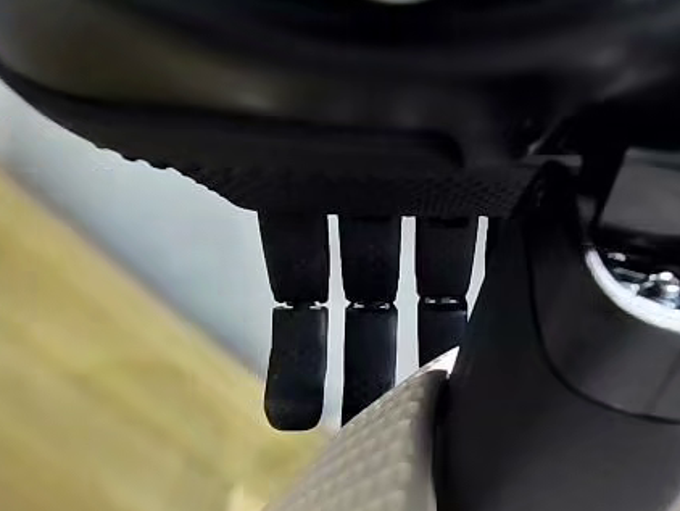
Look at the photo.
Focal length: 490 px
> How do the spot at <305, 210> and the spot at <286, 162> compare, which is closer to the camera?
the spot at <286, 162>
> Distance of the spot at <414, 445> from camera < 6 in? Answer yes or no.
yes
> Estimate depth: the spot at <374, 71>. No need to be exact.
roughly 2 in
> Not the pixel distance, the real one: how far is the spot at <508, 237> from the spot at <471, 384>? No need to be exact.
roughly 1 in
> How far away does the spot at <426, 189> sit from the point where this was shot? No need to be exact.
roughly 3 in
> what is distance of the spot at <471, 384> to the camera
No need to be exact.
roughly 3 in
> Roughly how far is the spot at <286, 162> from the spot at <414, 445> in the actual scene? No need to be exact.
roughly 2 in
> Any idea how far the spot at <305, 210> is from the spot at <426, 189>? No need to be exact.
roughly 1 in
